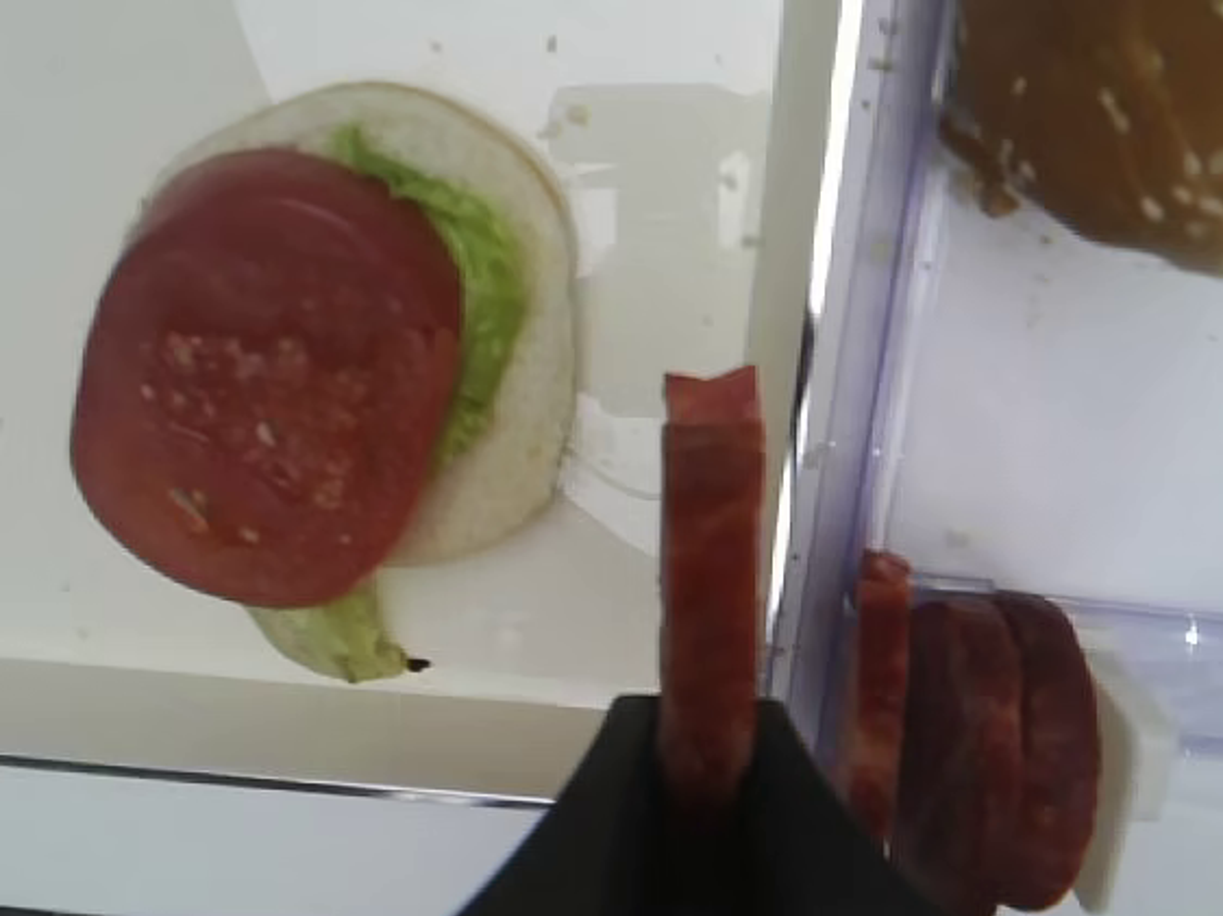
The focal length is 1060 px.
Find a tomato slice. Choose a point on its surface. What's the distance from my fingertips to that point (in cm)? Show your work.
Where the fingertips would meet: at (701, 783), depth: about 11.9 cm
Tomato slice: at (273, 360), depth: about 18.6 cm
Forward = object depth - fingertip depth = 18.6 - 11.9 = 6.7 cm
Right of the fingertips: about -7.5 cm
Down from the fingertips: about -5.5 cm
Straight-line distance = sqrt(forward^2 + right^2 + down^2) = sqrt(6.7^2 + (-7.5)^2 + (-5.5)^2) = 11.5 cm
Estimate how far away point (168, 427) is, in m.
0.19
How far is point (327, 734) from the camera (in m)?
0.23
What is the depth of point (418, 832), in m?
0.25
